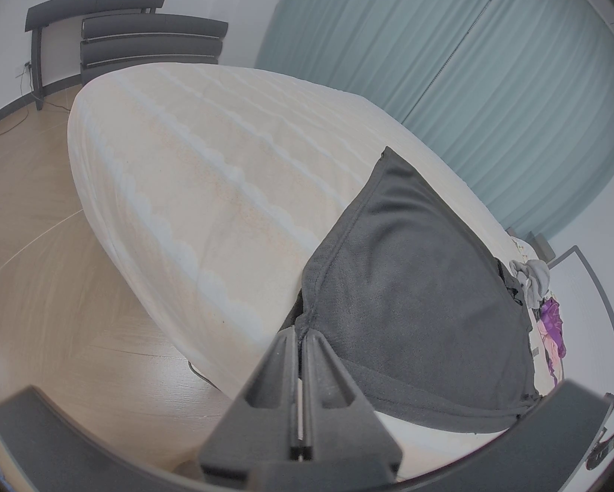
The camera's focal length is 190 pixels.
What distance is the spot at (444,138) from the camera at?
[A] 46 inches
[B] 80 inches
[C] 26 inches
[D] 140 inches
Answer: [A]
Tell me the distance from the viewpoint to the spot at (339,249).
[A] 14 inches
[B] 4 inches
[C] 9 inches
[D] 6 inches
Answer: [D]
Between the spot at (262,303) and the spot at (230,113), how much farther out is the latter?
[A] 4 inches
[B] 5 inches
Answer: [A]
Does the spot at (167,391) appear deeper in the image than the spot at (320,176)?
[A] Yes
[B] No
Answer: [A]
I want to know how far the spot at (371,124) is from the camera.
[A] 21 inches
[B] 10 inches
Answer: [A]
